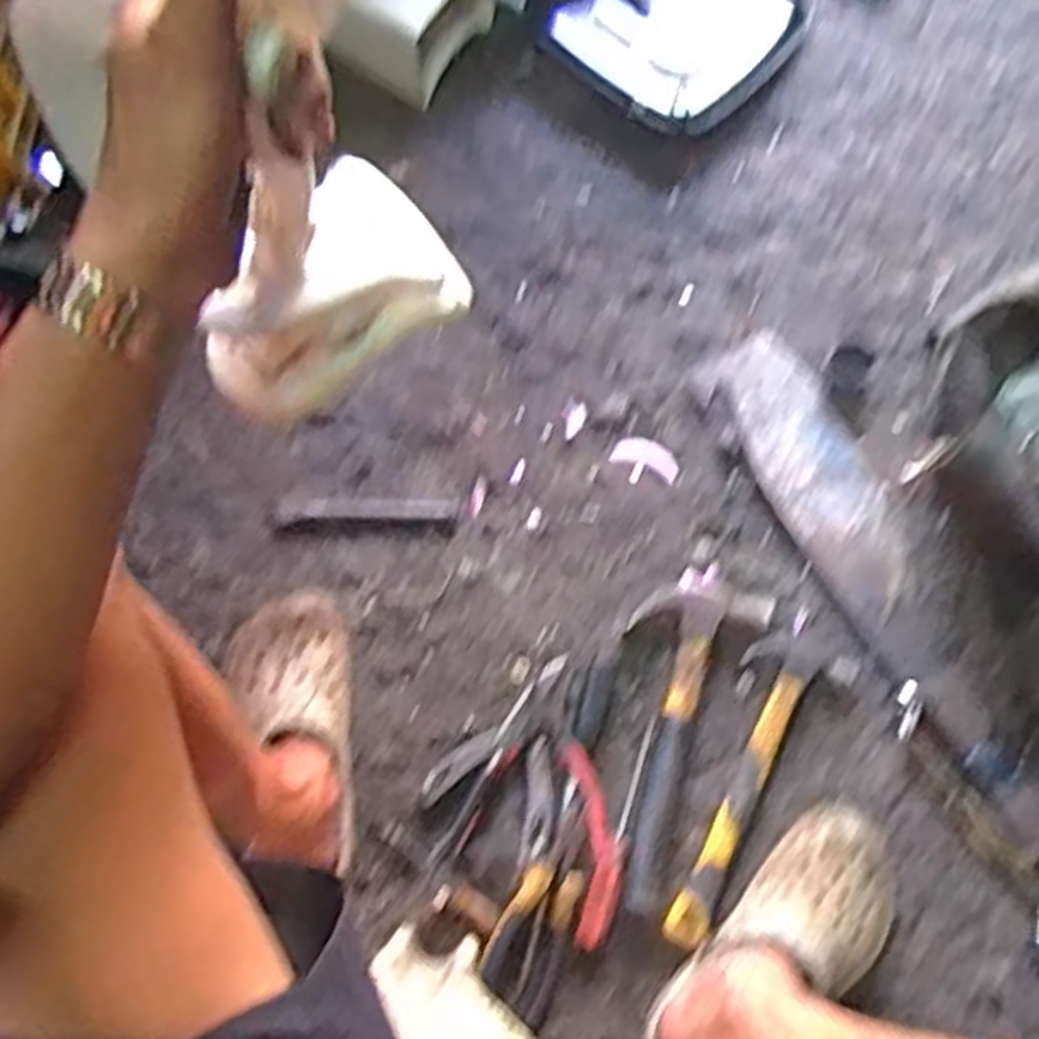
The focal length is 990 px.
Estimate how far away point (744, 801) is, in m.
0.85
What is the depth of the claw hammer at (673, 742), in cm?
88.9
